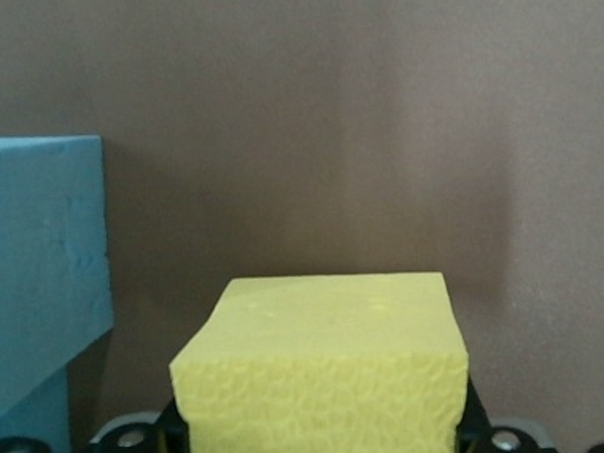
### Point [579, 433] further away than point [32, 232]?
Yes.

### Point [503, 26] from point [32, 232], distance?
Approximately 0.13m.

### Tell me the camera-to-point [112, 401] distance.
Approximately 0.20m.

